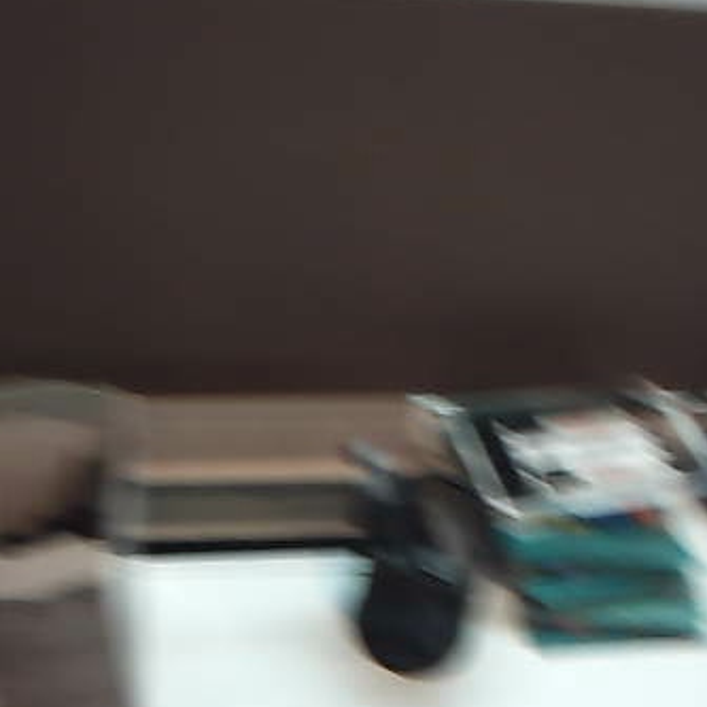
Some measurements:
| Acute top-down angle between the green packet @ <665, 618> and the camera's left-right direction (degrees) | 6 |
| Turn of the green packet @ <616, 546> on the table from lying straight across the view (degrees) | 5 |
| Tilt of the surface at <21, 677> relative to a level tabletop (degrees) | 88 |
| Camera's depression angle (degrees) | 40 |
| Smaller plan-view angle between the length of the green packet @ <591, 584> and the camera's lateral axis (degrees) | 10 |
